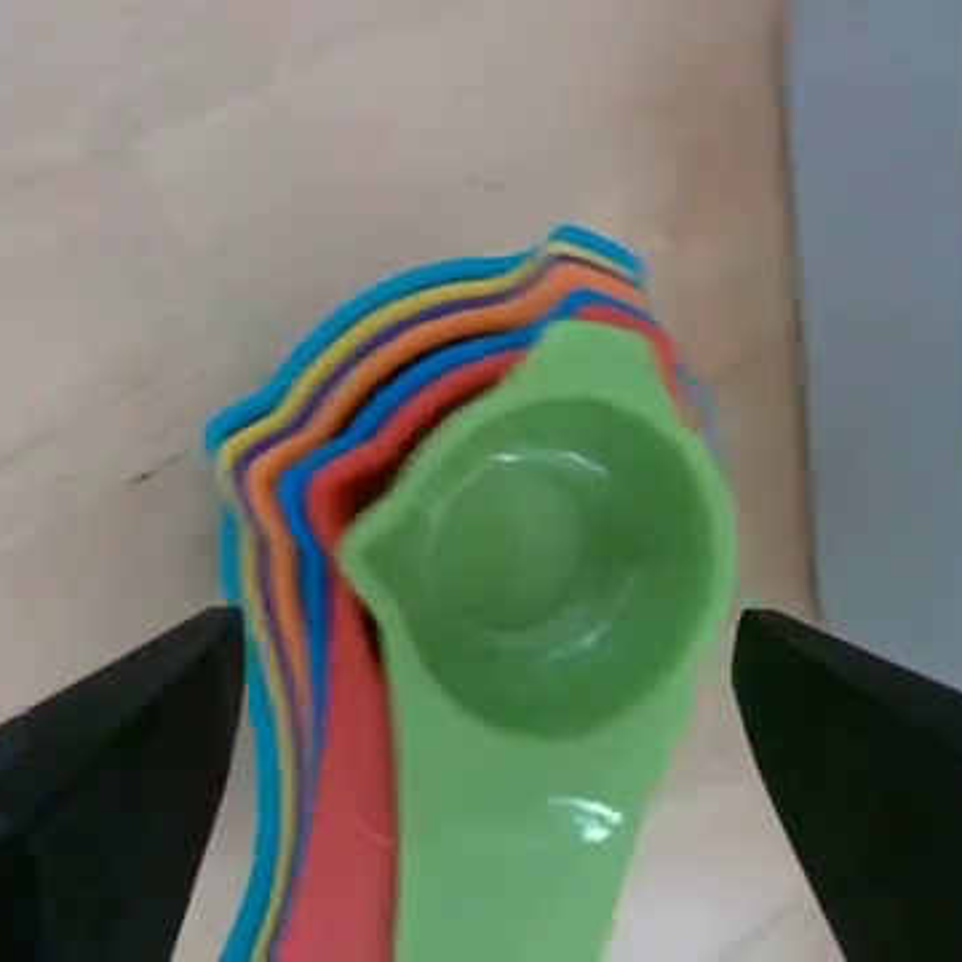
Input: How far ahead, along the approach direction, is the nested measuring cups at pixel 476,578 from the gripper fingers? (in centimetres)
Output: About 1.7 centimetres along the axis.
